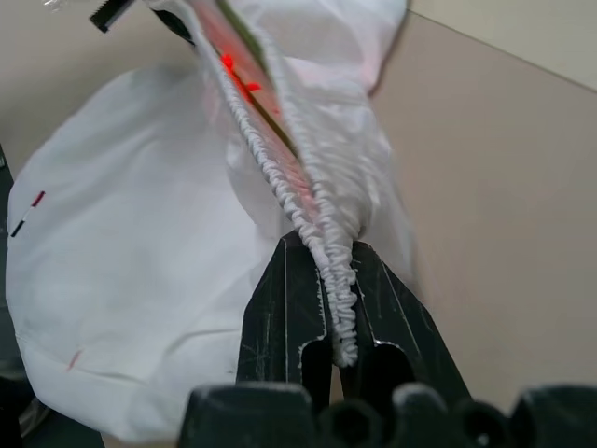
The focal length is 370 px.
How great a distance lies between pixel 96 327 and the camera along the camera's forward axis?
0.737ft

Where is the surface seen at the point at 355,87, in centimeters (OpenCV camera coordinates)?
(4.1, -9.1, 24.5)

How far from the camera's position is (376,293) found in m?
0.07

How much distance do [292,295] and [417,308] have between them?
22 mm

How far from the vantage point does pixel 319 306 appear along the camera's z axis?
0.06 meters

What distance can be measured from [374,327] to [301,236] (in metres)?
0.02

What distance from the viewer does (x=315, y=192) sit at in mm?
81

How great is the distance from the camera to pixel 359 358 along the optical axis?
61mm

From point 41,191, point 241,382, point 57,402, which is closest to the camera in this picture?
point 241,382

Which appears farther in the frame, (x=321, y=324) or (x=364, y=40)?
(x=364, y=40)

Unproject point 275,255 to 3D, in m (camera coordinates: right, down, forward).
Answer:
(-0.004, 0.006, 0.072)

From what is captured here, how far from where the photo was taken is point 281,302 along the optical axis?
0.209 feet

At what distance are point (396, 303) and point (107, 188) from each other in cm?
28.1

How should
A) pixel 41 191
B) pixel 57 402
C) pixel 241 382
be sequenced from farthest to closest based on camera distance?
pixel 41 191 → pixel 57 402 → pixel 241 382

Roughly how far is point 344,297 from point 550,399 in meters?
0.03

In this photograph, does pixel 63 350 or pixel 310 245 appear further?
pixel 63 350

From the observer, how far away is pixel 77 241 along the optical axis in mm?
267

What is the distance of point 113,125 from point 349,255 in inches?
11.95

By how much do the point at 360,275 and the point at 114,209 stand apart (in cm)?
25.8

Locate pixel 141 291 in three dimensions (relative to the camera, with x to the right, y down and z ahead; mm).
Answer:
(-98, 44, 237)

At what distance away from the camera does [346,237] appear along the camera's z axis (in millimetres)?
75

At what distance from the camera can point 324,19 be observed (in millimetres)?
295

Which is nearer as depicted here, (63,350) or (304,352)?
(304,352)
